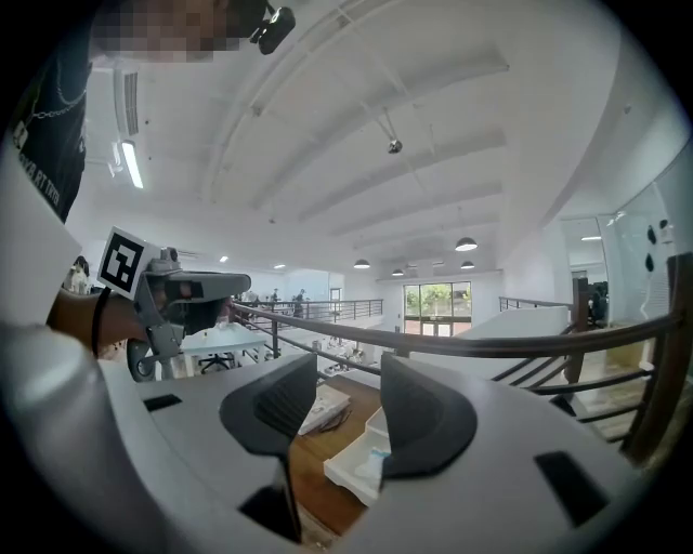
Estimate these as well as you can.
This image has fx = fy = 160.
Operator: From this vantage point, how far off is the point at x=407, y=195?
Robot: The depth of the point at x=407, y=195 is 401.4 centimeters.
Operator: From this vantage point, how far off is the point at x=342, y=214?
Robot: The depth of the point at x=342, y=214 is 517.9 centimeters.
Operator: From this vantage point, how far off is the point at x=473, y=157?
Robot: The depth of the point at x=473, y=157 is 235.1 centimeters.
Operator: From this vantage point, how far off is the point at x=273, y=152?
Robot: The depth of the point at x=273, y=152 is 249.0 centimeters.
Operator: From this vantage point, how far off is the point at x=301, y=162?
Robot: The depth of the point at x=301, y=162 is 275.2 centimeters.
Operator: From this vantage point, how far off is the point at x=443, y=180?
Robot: The depth of the point at x=443, y=180 is 321.6 centimeters.
